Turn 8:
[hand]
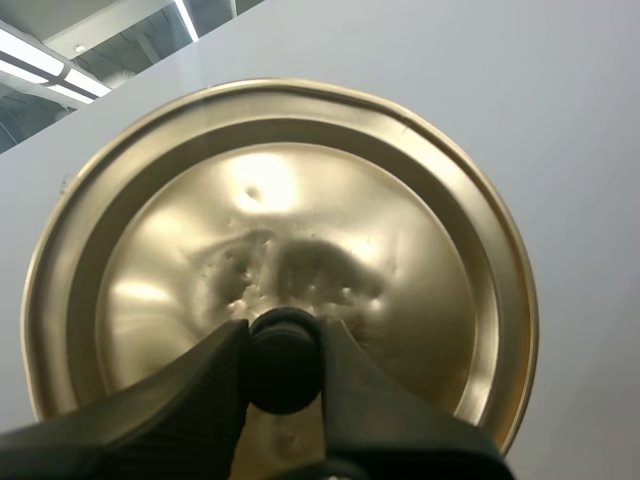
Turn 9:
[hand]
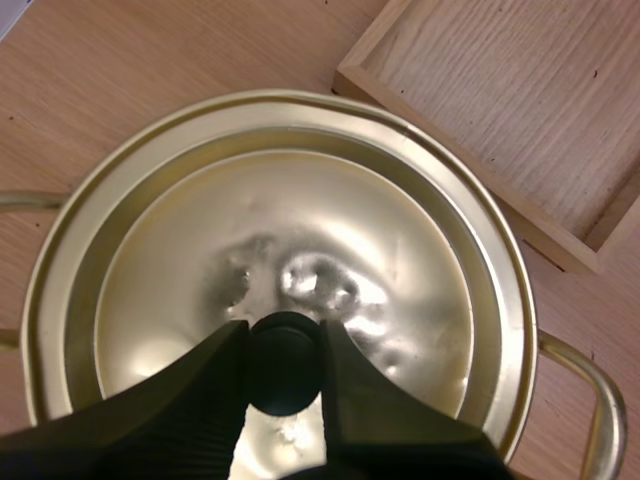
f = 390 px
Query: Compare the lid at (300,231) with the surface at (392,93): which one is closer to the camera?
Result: The lid at (300,231).
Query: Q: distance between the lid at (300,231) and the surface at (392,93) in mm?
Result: Around 88 millimeters.
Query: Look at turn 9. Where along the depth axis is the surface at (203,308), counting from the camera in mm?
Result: Around 138 millimeters.
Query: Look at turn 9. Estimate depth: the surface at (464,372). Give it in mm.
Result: Around 140 millimeters.
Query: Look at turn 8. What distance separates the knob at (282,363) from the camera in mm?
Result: Around 115 millimeters.
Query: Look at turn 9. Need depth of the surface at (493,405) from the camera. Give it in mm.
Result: Around 133 millimeters.
